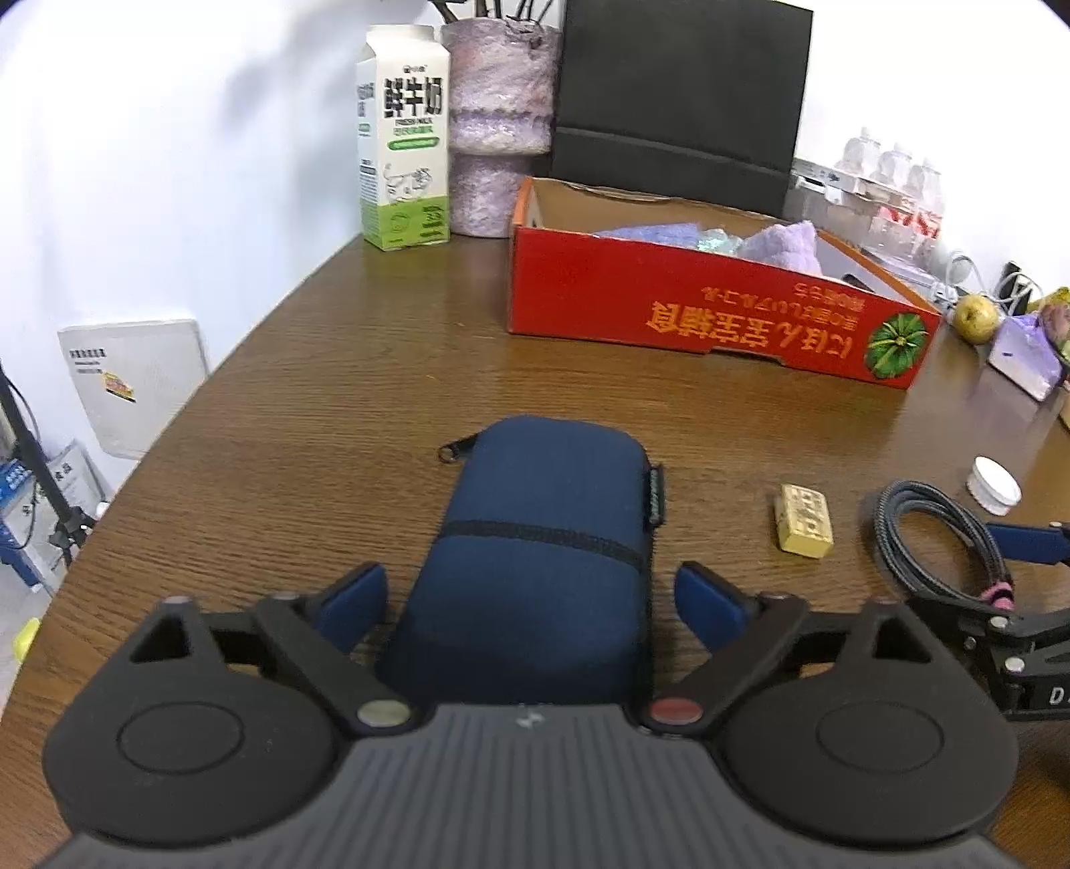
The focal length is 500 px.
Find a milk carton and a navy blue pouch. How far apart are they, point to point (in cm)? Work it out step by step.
Milk carton: at (402, 71), depth: about 34.4 cm
Navy blue pouch: at (529, 601), depth: about 12.9 cm
Difference across the image: about 39.6 cm
Depth difference = 34.4 - 12.9 = 21.5 cm
Straight-line distance = sqrt(difference across the image^2 + depth difference^2) = sqrt(39.6^2 + 21.5^2) = 45.1 cm
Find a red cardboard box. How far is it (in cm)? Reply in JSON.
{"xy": [860, 324], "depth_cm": 28.9}
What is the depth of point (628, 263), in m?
0.277
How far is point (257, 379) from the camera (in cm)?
26.1
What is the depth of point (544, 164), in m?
0.461
